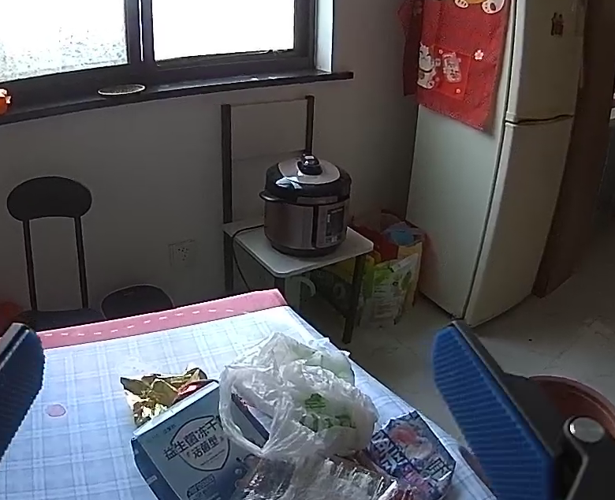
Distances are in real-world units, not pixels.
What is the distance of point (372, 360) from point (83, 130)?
127.2 centimetres

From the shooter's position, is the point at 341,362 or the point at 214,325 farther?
the point at 214,325

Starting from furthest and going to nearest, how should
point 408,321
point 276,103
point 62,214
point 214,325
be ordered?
point 408,321, point 276,103, point 62,214, point 214,325

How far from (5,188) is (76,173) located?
230mm

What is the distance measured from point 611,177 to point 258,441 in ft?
9.73

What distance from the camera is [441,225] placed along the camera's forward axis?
191.6 cm

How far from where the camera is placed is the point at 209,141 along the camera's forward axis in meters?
1.58

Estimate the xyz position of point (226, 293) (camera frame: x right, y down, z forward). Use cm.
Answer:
(-31.8, 17.6, 191.3)

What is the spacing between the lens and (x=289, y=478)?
1.424ft

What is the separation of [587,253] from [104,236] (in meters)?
2.54

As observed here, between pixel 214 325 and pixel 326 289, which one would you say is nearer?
pixel 214 325

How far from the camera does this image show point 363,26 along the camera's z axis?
172.1 centimetres

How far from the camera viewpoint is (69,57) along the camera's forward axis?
131.2 centimetres

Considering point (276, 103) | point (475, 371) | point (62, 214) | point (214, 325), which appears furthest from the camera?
point (276, 103)

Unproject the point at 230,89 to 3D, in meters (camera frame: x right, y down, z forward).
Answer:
(-0.248, -0.529, 1.529)

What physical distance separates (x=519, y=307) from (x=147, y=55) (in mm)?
1862

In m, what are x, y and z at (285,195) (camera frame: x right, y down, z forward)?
(-0.064, -0.161, 1.443)

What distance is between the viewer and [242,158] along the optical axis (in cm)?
167.7

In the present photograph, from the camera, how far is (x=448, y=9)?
5.146 ft

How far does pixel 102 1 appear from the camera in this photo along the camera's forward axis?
128.8 cm

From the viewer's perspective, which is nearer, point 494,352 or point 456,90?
point 456,90

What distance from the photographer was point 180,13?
1463 mm

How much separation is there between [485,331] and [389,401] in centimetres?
147.9
